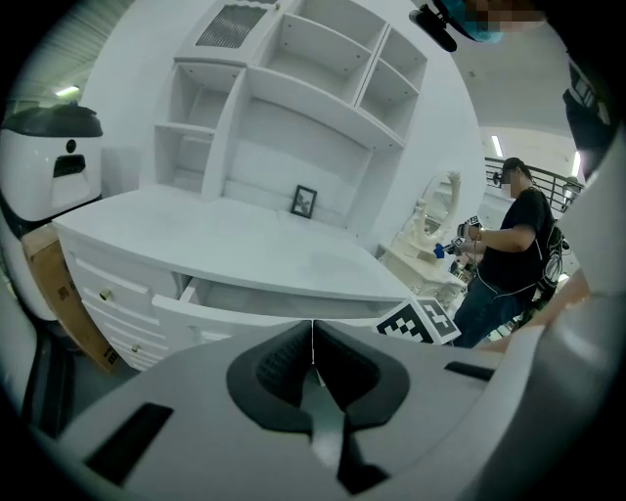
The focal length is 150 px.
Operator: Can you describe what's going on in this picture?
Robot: A fisheye view over a gripper's dark jaws shows a white desk with shelves above it and a drawer partly open, while a person in dark clothes stands at a white dressing table on the right.
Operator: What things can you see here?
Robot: There's a white desk with shelves and drawers, a small picture frame, a dressing table with a mirror, a cardboard box, a white machine with a dark top, a person wearing a backpack, and a gripper.
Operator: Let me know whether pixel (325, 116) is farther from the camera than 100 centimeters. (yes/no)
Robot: no
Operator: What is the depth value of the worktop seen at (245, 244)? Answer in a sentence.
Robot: That's 33.6 centimeters.
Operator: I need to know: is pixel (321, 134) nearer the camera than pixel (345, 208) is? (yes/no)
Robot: yes
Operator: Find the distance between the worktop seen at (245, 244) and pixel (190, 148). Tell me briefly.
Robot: About 68.4 centimeters apart.
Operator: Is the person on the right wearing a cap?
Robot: Yes, they have a dark cap on.
